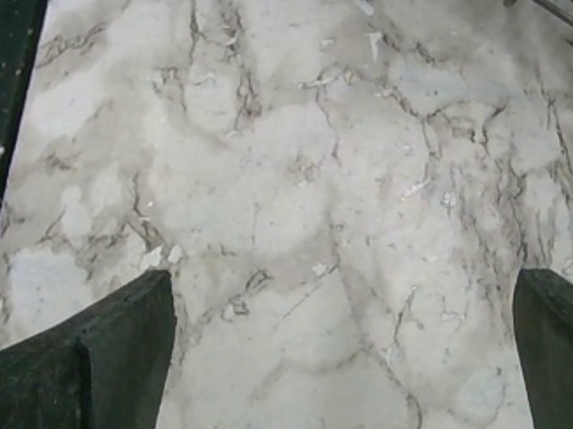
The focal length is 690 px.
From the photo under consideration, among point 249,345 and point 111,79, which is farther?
point 111,79

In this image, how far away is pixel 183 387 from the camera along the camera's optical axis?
12.27 inches

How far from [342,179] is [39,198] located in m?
0.145

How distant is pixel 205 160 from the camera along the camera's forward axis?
34.9 cm

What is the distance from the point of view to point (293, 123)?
1.162 ft

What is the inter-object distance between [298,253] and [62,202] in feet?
0.378

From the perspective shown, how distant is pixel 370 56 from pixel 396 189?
0.256 feet

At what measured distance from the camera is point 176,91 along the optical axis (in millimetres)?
362

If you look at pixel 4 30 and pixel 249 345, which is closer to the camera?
pixel 249 345

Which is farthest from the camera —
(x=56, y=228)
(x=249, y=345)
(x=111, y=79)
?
(x=111, y=79)

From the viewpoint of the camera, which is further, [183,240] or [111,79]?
[111,79]

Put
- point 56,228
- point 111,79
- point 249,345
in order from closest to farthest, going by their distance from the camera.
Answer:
1. point 249,345
2. point 56,228
3. point 111,79

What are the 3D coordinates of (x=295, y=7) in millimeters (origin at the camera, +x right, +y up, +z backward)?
(5, 113, -378)

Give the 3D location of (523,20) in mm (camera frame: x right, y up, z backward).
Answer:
(133, 110, -372)

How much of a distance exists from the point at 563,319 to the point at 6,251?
28.5 centimetres

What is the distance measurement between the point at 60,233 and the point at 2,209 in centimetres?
3.1

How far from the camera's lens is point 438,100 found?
0.356 meters

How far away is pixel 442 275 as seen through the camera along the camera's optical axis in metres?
0.324

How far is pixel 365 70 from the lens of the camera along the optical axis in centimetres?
36.4

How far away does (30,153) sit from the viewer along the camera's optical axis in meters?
0.352

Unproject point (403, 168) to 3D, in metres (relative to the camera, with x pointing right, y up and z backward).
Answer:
(0.059, 0.023, -0.344)

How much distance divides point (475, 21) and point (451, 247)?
13.4 cm

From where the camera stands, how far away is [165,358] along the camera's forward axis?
0.147 m
